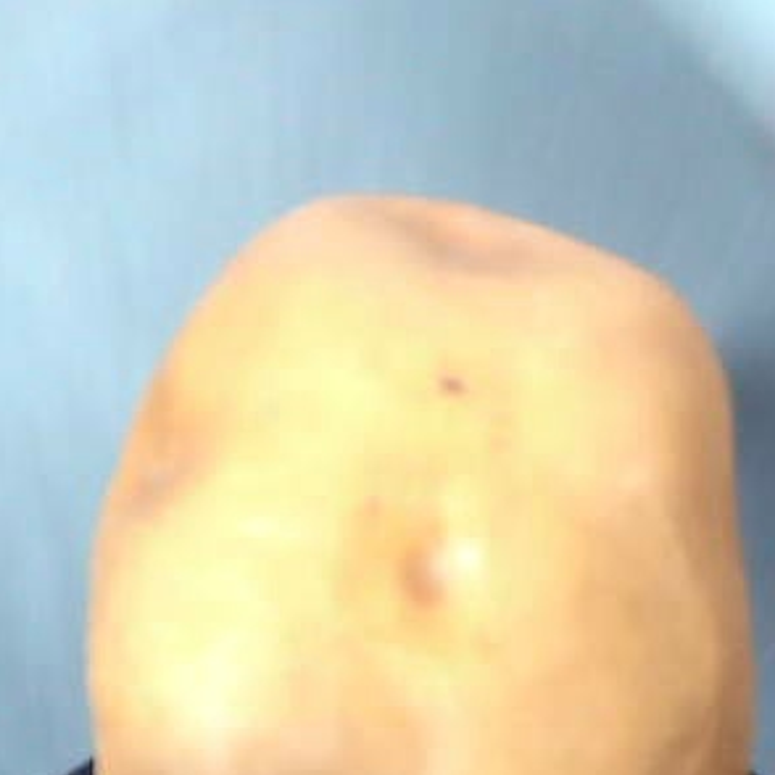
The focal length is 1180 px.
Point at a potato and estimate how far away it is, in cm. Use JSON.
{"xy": [420, 644], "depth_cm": 8.7}
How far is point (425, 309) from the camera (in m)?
0.095
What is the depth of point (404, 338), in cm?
9.3
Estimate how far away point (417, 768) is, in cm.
8.7
